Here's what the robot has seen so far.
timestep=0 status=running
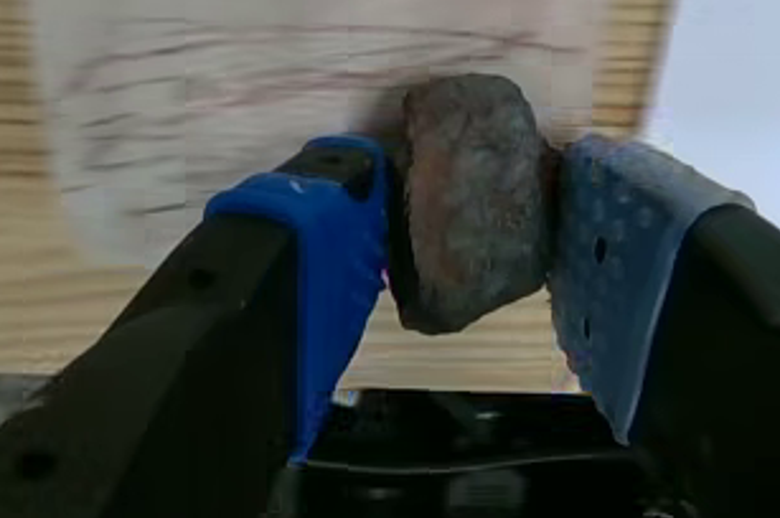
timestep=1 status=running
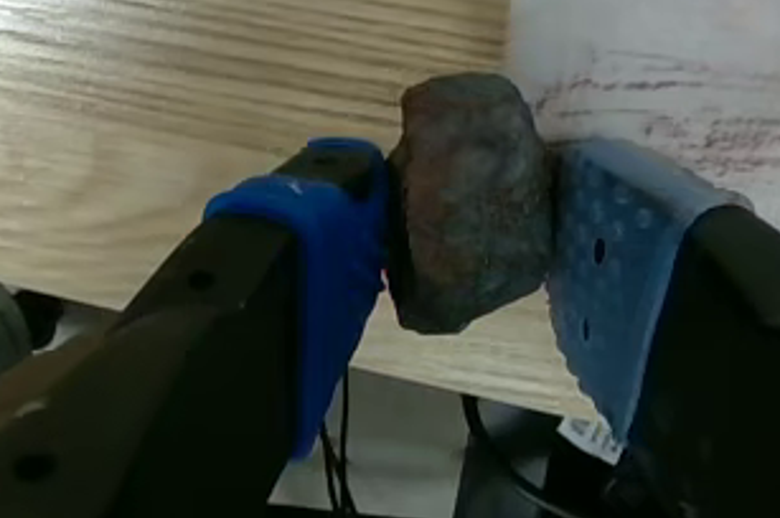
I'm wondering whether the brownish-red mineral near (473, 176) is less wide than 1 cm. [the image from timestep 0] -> nope
